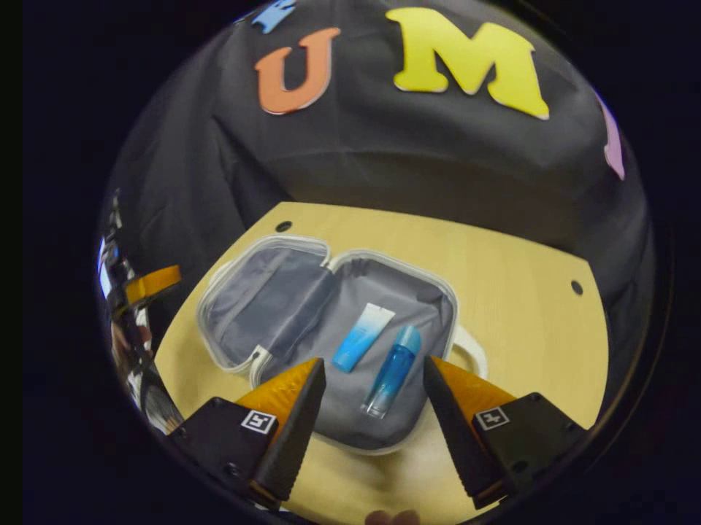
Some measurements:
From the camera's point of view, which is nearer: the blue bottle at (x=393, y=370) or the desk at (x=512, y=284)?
the blue bottle
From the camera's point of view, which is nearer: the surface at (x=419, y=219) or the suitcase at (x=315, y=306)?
the suitcase at (x=315, y=306)
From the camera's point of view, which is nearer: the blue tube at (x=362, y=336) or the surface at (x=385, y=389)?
the surface at (x=385, y=389)
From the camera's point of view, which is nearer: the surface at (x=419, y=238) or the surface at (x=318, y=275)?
the surface at (x=318, y=275)
